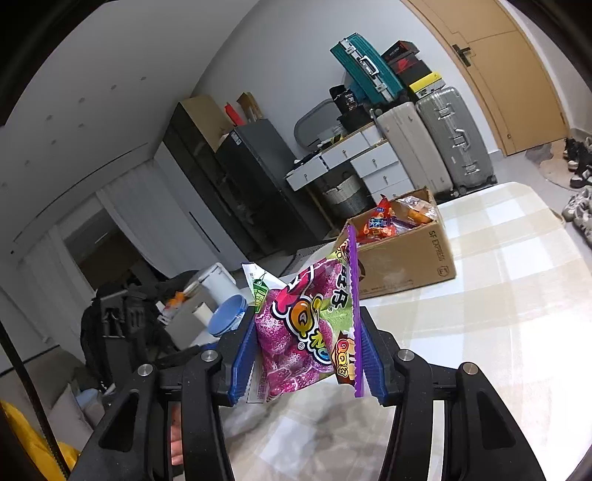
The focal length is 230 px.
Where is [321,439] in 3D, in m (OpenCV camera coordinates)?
(0.019, 0.228, 0.213)

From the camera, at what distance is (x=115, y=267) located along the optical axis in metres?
3.211

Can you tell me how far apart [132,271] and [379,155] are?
15.111ft

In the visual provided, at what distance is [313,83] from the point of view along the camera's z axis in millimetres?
1849

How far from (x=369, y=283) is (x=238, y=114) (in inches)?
105.41

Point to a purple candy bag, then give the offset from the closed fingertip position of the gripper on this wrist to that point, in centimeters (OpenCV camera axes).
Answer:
(306,326), offset (-0.1, -0.1, -1.9)

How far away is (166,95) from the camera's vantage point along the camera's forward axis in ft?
6.300

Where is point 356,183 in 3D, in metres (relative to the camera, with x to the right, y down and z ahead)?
(0.464, -0.658, 1.961)

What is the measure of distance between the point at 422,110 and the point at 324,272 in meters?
1.692

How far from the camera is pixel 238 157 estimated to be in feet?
7.192

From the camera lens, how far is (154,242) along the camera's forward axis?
9.903 feet

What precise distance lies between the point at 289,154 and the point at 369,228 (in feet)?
7.585

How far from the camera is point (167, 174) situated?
3035 millimetres

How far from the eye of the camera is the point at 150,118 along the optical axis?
82.28 inches

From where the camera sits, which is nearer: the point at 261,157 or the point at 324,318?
the point at 324,318

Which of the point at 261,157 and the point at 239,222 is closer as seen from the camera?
the point at 261,157

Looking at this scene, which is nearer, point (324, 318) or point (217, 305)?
point (324, 318)

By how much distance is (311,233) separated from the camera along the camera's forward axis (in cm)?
239.7
